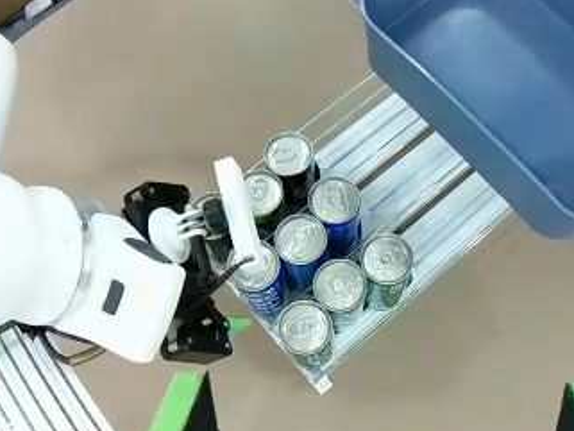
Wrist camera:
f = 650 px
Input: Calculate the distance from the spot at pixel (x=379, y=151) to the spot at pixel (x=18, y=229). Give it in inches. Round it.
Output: approx. 21 in
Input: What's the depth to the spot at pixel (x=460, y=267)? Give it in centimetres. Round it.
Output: approx. 74 cm
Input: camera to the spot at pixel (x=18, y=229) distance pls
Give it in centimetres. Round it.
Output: approx. 33 cm
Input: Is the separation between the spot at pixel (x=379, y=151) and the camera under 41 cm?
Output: no
